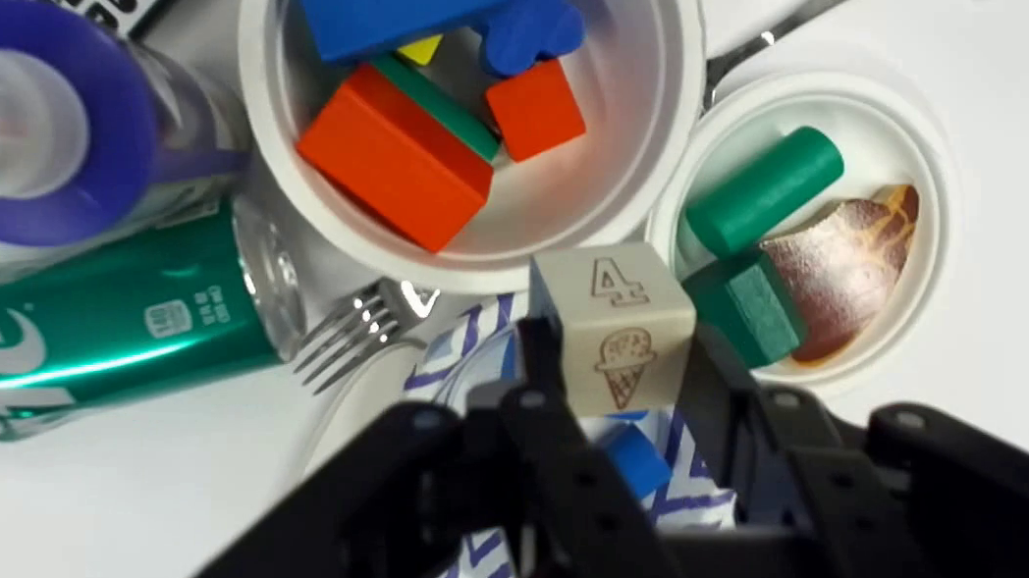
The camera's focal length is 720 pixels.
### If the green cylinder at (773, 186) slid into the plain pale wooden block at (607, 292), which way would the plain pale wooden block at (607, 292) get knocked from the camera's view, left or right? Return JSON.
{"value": "left"}

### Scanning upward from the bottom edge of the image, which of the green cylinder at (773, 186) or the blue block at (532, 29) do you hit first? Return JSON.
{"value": "the green cylinder"}

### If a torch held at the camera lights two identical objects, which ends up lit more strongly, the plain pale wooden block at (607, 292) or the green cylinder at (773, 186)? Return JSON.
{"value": "the plain pale wooden block"}

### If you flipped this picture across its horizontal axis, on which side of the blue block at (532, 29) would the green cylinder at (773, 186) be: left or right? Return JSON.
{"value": "right"}

